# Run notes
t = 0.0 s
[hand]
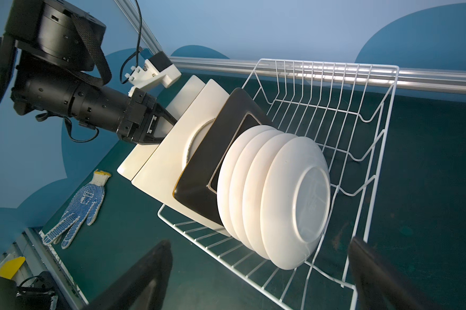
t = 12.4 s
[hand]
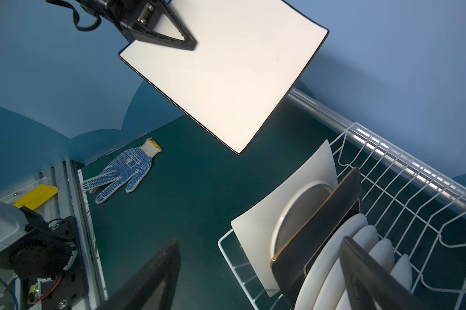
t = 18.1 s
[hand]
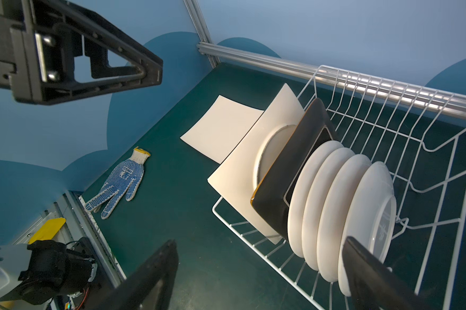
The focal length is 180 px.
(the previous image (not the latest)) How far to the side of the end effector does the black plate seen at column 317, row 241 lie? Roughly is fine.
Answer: Maybe 86 millimeters to the right.
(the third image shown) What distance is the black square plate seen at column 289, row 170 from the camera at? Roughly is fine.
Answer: It's about 255 millimeters away.
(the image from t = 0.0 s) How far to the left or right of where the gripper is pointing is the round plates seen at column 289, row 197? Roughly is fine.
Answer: Just about 48 millimeters to the right.
